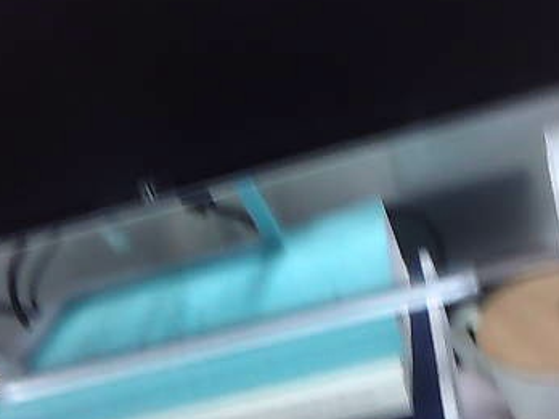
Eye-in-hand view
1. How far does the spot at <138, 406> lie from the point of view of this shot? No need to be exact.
44 cm
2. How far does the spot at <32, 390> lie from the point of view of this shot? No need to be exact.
46 cm
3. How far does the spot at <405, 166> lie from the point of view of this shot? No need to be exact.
62 cm
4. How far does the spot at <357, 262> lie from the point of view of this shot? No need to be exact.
49 cm
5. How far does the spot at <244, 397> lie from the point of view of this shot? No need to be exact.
43 cm
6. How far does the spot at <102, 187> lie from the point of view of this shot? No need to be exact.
46 cm
